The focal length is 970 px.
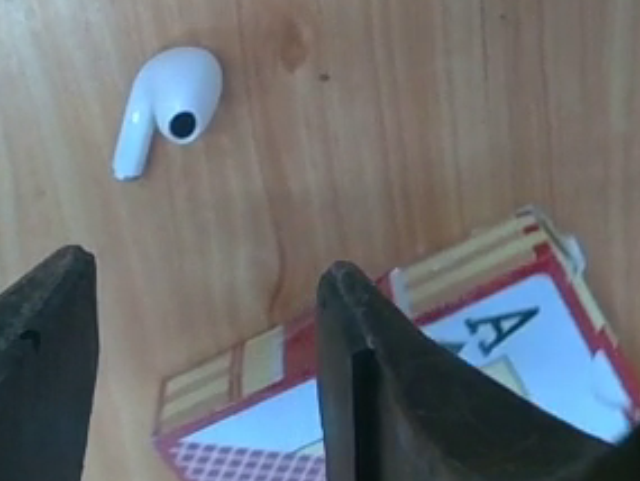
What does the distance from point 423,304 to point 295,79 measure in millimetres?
50

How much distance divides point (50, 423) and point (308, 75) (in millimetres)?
96

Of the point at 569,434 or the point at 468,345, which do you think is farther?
the point at 468,345

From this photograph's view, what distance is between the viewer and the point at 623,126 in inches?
7.65

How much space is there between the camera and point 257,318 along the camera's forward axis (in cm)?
21.1

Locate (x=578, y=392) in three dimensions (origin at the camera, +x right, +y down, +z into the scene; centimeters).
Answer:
(5.0, 2.9, 19.6)

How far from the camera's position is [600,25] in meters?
0.185

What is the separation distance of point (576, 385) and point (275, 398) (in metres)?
0.059

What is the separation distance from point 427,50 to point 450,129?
1.7 centimetres

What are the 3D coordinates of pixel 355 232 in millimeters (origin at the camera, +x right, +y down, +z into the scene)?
(7, -2, 202)

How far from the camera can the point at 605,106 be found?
192 mm

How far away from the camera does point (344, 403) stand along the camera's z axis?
105 millimetres

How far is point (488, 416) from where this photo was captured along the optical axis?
3.46 inches

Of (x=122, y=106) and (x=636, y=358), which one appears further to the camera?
(x=636, y=358)

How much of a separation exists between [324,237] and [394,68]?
0.039 meters

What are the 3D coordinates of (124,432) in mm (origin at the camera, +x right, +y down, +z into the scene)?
(-45, 44, 223)

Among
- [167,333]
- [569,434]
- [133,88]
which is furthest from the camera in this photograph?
[167,333]

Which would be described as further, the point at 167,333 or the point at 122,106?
the point at 167,333

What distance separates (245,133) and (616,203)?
7.7cm

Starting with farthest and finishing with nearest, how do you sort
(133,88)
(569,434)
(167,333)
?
(167,333)
(133,88)
(569,434)

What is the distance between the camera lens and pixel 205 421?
197 millimetres

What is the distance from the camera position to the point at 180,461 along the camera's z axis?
0.202 m

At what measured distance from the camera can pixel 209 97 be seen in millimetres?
178
